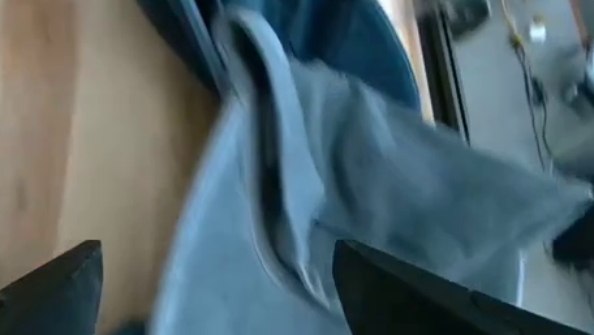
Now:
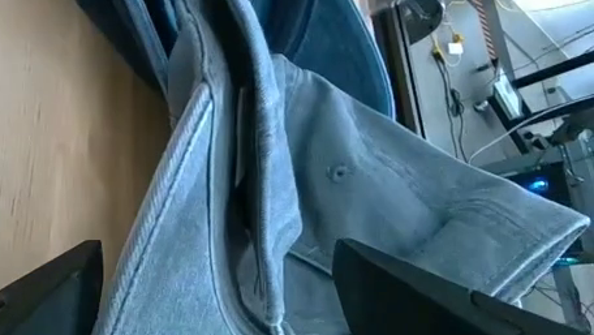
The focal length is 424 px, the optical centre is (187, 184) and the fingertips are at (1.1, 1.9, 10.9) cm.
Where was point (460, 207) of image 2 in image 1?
[474, 186]
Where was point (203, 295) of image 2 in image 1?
[245, 245]
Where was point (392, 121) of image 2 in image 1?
[425, 118]
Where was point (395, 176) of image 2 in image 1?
[416, 163]
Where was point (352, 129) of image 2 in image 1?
[384, 125]
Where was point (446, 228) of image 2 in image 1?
[461, 201]
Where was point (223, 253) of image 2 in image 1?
[259, 218]
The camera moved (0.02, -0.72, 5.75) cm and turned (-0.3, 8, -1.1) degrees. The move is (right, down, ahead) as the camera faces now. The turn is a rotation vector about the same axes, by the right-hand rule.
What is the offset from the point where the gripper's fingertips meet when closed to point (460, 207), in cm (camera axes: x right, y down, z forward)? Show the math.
In image 1: (474, 186)
Lens distortion: small
Corrected for the turn = (474, 186) rotated by (0.3, -8, 1.1) degrees = (395, 188)
Parallax in x = 395 - 460 = -65 px
Pixels from centre = 395 - 187 = 208 px
Depth = (focal length * move right - pixels from centre * move ahead) / parallax = (424 * 0.02 - 208 * 5.75) / (-65) = (8.48 - 1196) / (-65) = -1187.52 / (-65) = 18.3 cm
Right of the camera = (x - centre x) * depth / focal length = (460 - 187) * 18.3 / 424 = 11.8 cm
Down from the camera = (y - centre y) * depth / focal length = (207 - 184) * 18.3 / 424 = 1.0 cm
From the fingertips = (right, down, depth) - fingertips = (11.8, 1.0, 18.3) - (1.1, 1.9, 10.9) = (10.7, -0.9, 7.4) cm
Would closing now pinch that exact spot? no
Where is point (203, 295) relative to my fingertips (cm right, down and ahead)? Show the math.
In image 1: (245, 245)
Lens distortion: small
Corrected for the turn = (245, 245) rotated by (0.3, -8, 1.1) degrees = (184, 243)
Parallax in y = 243 - 295 = -52 px
Pixels from centre = 243 - 184 = 59 px
Depth = (focal length * move down - pixels from centre * move ahead) / parallax = (424 * (-0.72) - 59 * 5.75) / (-52) = (-305.28 - 339.25) / (-52) = -644.53 / (-52) = 12.4 cm
Right of the camera = (x - centre x) * depth / focal length = (203 - 187) * 12.4 / 424 = 0.5 cm
Down from the camera = (y - centre y) * depth / focal length = (295 - 184) * 12.4 / 424 = 3.2 cm
From the fingertips = (right, down, depth) - fingertips = (0.5, 3.2, 12.4) - (1.1, 1.9, 10.9) = (-0.6, 1.3, 1.5) cm
Would closing now pinch that exact spot? no
